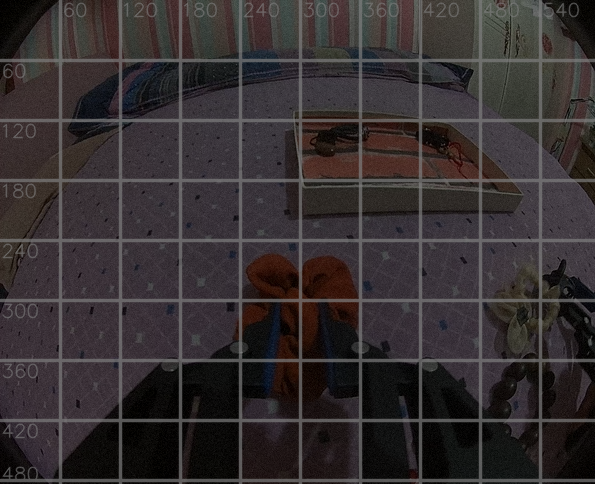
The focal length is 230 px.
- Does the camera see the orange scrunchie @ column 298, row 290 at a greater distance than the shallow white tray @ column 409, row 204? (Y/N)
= N
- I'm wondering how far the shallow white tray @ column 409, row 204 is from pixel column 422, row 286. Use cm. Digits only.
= 9.4
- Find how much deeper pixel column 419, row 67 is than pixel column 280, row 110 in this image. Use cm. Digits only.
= 37.4
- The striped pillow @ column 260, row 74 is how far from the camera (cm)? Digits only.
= 75.8
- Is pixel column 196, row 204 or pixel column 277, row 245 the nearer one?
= pixel column 277, row 245
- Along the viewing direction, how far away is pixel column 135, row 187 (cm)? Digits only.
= 30.4
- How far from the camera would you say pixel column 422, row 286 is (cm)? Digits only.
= 17.0
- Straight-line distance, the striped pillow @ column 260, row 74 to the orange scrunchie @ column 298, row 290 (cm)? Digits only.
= 98.3
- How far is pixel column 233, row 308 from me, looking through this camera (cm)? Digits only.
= 16.6
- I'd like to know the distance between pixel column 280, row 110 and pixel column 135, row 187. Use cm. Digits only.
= 35.4
